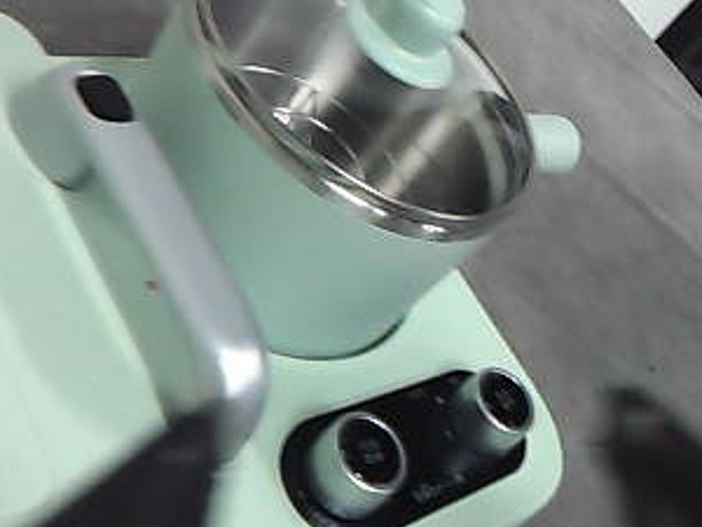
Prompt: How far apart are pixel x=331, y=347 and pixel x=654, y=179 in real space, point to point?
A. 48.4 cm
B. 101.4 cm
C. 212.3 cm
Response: A.

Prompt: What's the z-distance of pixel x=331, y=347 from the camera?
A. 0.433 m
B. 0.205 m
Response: A.

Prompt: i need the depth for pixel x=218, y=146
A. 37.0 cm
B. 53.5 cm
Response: A.

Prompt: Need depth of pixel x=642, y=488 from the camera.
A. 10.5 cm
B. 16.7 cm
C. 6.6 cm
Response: A.

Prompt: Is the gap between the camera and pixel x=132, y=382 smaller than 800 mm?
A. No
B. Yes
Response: B.

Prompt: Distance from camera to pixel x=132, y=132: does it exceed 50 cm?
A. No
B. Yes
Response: A.

